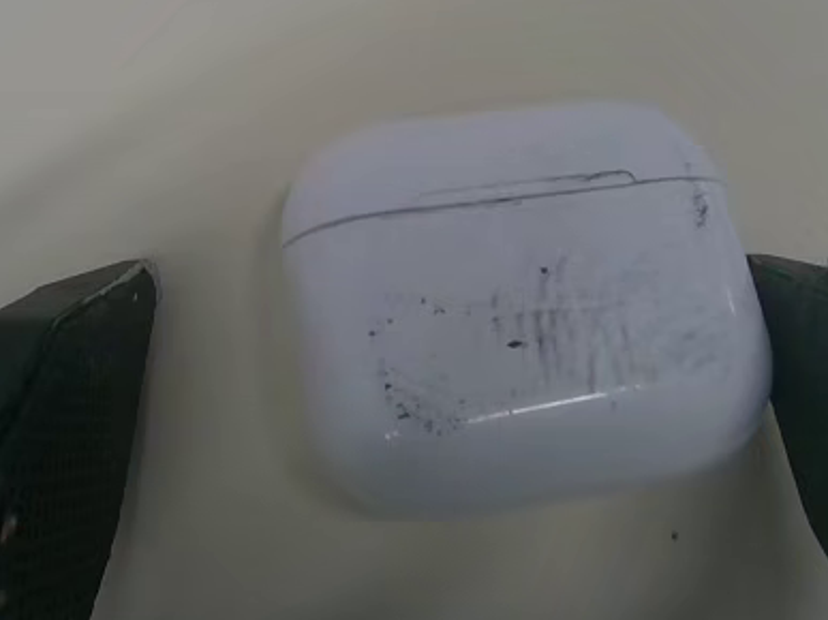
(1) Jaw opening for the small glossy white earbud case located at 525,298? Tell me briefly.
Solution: It measures about 0.046m.
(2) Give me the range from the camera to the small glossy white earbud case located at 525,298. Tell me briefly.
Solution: Approximately 0.081m.
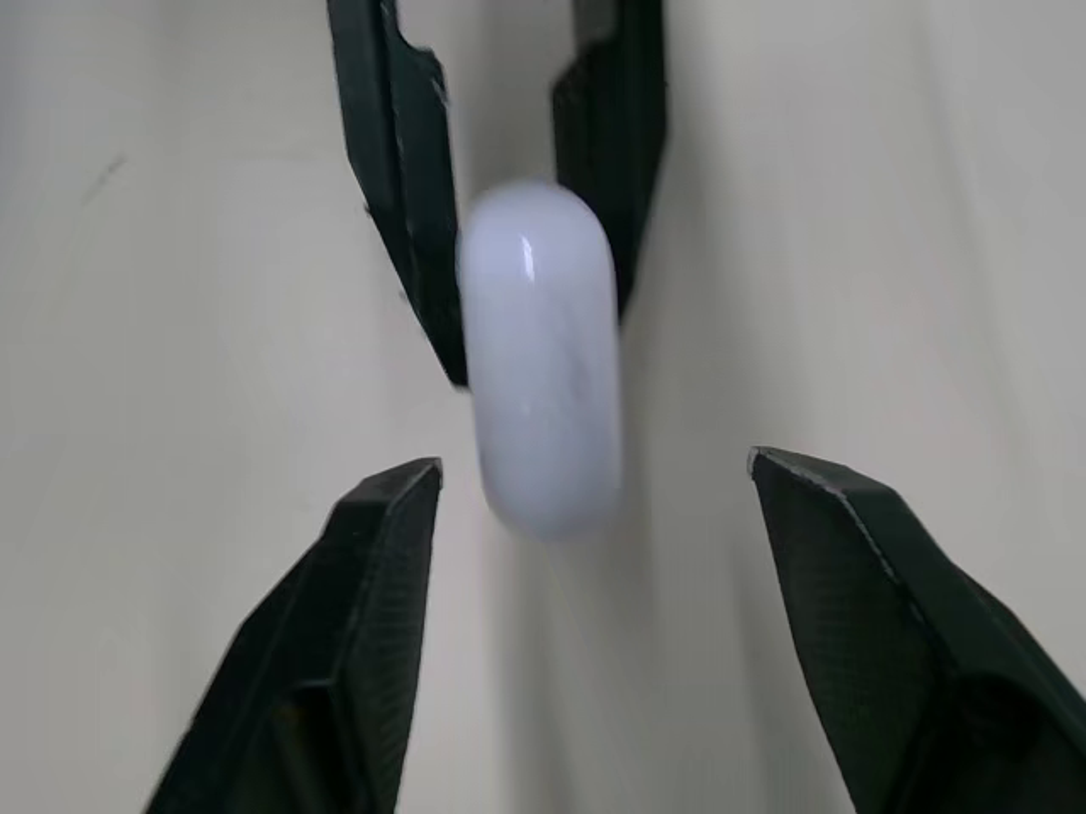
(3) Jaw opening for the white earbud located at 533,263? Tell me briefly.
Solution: It measures about 0.020m.
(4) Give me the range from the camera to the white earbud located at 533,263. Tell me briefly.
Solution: Approximately 0.081m.
